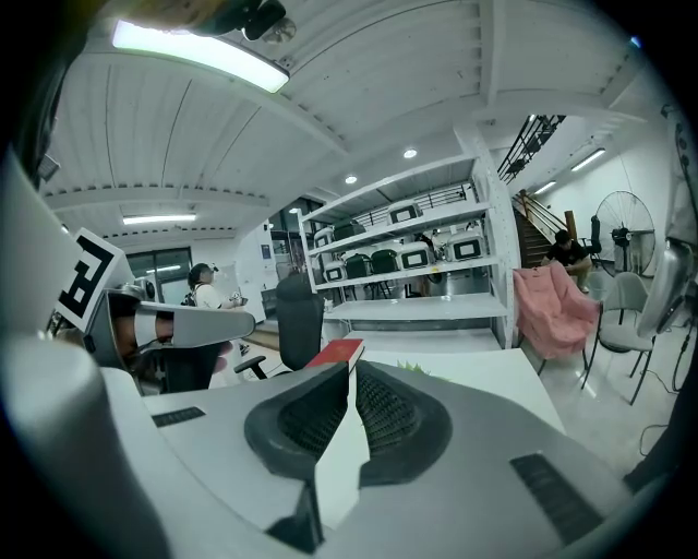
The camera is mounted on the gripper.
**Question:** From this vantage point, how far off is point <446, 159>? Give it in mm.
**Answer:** About 1059 millimeters.

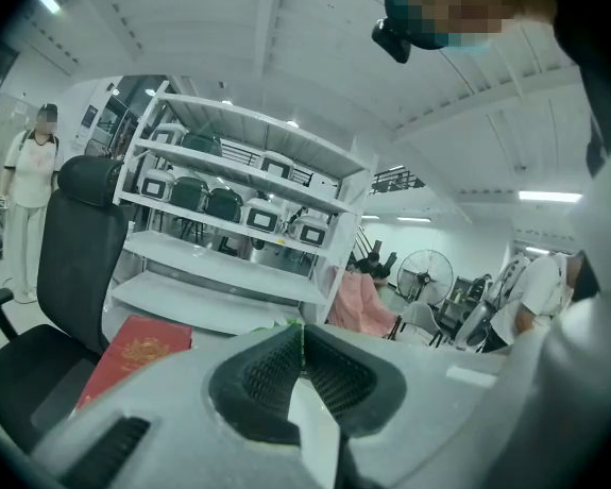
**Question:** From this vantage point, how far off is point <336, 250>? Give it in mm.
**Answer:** About 1669 millimeters.

